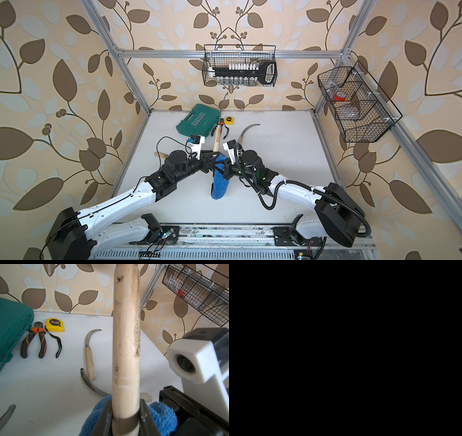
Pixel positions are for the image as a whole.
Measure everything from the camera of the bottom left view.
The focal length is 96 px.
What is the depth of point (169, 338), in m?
0.695
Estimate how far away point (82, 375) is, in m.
0.321
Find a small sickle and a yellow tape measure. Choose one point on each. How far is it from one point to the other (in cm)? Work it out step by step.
Small sickle: at (126, 331), depth ≈ 7.1 cm
Yellow tape measure: at (54, 324), depth ≈ 36.8 cm
Gap in the image plane ≈ 28.3 cm
Depth gap = 36.8 - 7.1 = 29.7 cm
Total distance = √(gap in the image plane² + depth gap²) = √(28.3² + 29.7²) = 41.0 cm
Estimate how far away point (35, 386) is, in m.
0.249
